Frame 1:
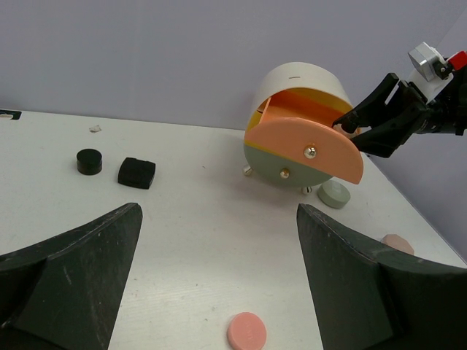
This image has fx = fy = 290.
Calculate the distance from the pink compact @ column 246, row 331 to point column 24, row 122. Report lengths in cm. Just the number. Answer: 61.7
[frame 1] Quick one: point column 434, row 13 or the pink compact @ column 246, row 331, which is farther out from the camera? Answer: point column 434, row 13
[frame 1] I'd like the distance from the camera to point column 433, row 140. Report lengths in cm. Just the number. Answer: 82.3
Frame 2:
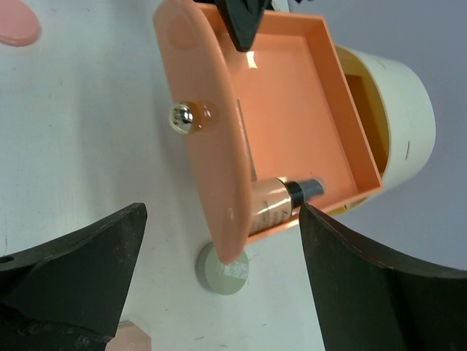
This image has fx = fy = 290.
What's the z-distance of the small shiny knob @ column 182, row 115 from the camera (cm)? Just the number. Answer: 19.2
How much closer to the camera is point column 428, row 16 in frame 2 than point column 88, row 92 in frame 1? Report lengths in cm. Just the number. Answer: 19.5
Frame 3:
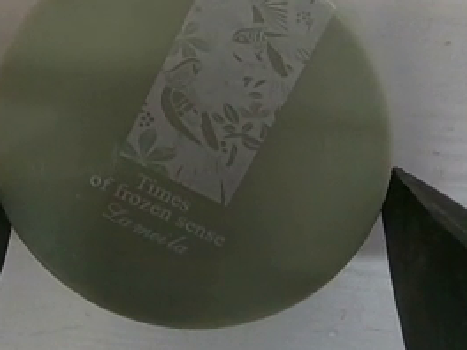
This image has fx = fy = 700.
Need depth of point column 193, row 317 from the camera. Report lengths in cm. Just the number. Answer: 13.9
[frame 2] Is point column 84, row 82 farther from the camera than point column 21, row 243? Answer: Yes
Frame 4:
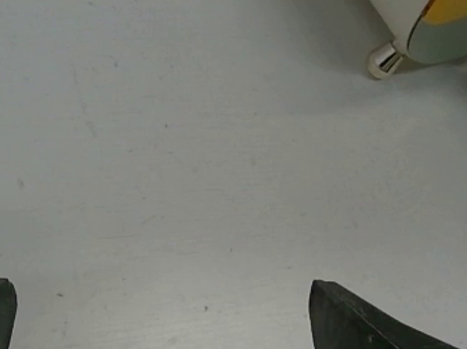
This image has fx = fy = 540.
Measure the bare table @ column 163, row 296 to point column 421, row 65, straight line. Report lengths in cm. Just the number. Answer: 31.1
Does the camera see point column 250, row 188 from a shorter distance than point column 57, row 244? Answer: No
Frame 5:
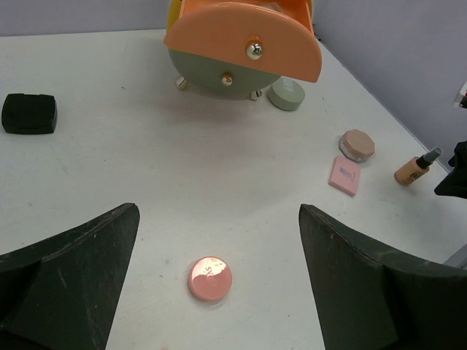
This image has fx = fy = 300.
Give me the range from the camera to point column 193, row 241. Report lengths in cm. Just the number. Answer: 41.0
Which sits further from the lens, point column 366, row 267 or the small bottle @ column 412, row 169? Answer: small bottle @ column 412, row 169
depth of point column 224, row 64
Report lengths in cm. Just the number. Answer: 46.7
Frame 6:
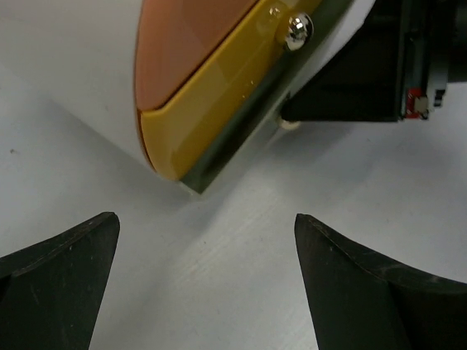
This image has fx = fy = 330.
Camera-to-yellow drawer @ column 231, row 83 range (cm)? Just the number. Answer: 17.9
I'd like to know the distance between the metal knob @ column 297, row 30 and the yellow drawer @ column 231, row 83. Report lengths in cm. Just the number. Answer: 5.3
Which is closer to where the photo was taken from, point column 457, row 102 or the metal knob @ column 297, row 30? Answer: metal knob @ column 297, row 30
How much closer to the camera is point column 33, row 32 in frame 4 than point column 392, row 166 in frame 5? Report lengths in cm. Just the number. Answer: 21.9
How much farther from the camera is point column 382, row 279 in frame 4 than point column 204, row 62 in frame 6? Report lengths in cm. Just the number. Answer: 25.7
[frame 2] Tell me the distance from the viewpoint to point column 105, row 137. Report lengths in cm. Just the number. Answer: 38.1
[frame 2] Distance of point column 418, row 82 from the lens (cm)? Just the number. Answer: 39.2
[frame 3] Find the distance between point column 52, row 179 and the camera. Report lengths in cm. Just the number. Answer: 13.0
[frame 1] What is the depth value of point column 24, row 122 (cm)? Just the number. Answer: 61.7
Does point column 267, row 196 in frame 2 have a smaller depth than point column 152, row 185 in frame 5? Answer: Yes
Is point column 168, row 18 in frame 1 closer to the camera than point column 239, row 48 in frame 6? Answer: No
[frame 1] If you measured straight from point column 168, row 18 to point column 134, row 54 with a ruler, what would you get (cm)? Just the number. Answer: 10.8
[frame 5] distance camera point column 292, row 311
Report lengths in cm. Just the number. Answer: 39.5
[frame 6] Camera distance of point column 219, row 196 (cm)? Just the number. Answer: 30.0
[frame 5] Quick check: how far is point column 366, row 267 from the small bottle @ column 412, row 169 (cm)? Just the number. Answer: 58.3
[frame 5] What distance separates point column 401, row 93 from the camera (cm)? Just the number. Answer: 76.6
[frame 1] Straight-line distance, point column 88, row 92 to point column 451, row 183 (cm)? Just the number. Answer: 96.4
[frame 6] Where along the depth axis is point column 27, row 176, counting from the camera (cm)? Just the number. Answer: 29.2
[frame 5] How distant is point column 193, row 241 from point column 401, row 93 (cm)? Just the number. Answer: 67.8
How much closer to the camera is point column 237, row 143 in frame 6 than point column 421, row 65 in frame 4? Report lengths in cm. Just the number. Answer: 28.1
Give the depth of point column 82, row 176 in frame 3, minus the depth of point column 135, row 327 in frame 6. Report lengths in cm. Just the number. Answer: -12.8
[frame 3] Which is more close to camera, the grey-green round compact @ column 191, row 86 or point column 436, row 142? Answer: grey-green round compact @ column 191, row 86
